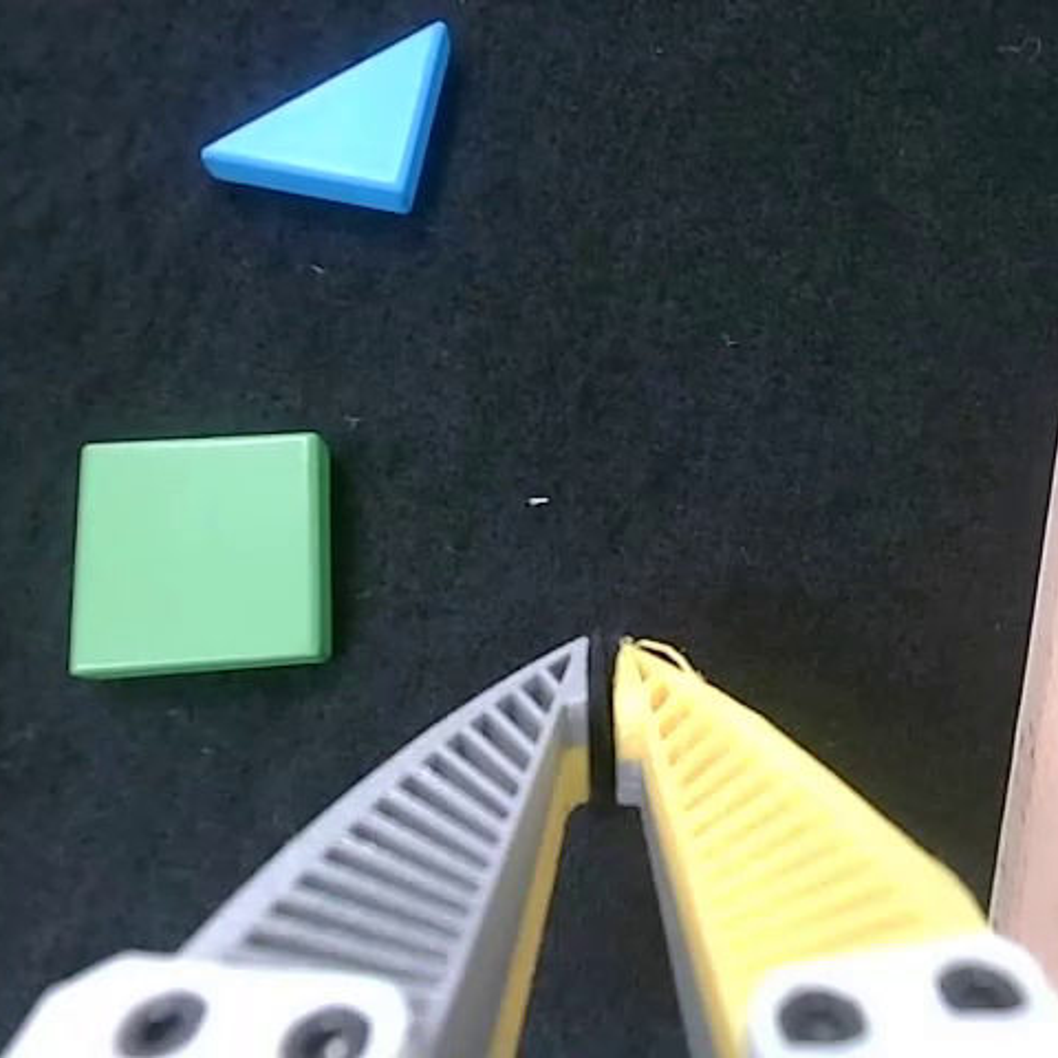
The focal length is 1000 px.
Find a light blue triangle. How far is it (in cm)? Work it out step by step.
Pixel: (347, 131)
Opposite edges: (319, 85), (389, 212)
Apparent size = √((389 − 319)² + (212 − 85)²) = 145 px
Physical size ≈ 2.5 cm
Distance = focal length × physical size ÷ apparent size = 1000 × 2.5 ÷ 145 = 17.2 cm
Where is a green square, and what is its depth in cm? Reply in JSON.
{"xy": [203, 554], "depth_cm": 15.1}
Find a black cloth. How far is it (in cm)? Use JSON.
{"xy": [854, 219], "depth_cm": 18.0}
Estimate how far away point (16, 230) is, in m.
0.171
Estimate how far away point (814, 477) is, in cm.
16.8
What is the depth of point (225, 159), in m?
0.169
